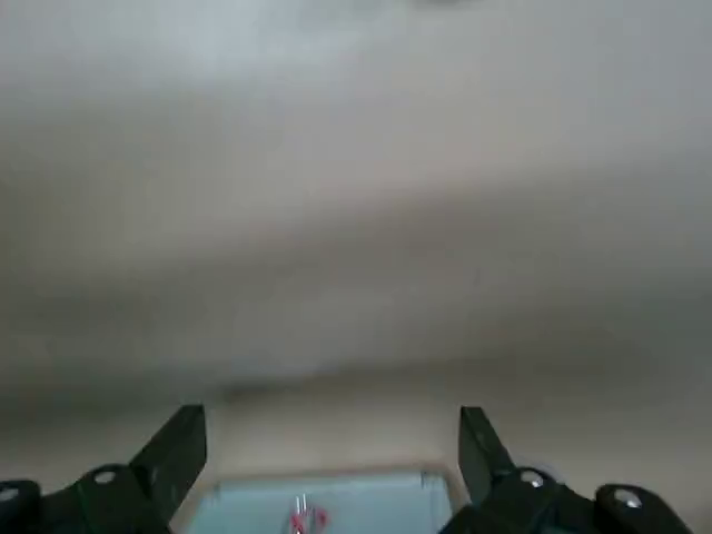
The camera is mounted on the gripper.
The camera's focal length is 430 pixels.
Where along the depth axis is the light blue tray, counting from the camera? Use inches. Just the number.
15.2

